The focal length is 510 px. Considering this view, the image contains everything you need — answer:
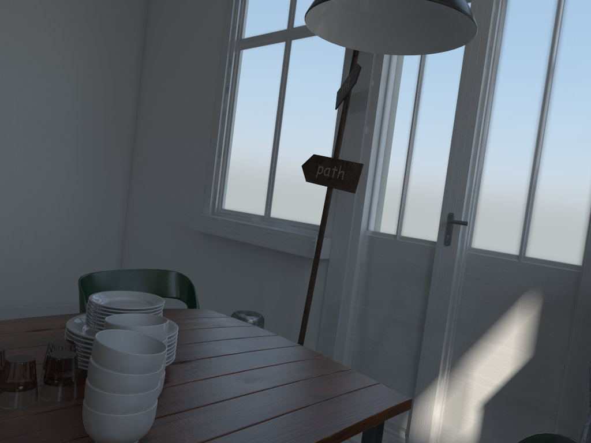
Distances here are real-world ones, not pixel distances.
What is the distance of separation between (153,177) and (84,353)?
387 centimetres

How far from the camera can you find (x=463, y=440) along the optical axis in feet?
8.67

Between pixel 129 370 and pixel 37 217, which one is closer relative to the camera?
pixel 129 370

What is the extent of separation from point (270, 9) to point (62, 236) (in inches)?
114

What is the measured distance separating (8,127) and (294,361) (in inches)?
158

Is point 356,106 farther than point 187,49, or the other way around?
point 187,49

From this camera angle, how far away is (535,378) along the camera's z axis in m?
2.40

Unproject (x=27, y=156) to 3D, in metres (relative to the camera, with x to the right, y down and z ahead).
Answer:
(-2.43, -0.67, 4.64)

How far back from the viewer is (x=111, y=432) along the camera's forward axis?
3.16 ft

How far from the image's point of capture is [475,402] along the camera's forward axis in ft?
8.54

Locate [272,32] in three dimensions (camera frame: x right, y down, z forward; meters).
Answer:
(-0.18, -1.51, 3.90)

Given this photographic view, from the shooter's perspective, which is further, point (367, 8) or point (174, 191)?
point (174, 191)

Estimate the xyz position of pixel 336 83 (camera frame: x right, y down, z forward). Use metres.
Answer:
(0.27, -0.98, 3.41)

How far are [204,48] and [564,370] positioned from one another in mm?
3679

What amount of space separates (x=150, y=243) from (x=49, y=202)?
101cm

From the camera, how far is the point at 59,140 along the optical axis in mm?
4807

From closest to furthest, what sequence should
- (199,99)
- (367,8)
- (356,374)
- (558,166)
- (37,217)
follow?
(356,374) < (367,8) < (558,166) < (199,99) < (37,217)

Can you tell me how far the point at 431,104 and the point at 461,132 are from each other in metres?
0.32

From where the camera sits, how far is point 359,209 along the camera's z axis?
315cm

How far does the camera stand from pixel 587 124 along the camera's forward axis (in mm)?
2309

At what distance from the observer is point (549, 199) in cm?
241

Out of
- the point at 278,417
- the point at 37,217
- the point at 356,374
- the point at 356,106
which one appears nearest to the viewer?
the point at 278,417

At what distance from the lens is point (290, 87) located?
3.73m
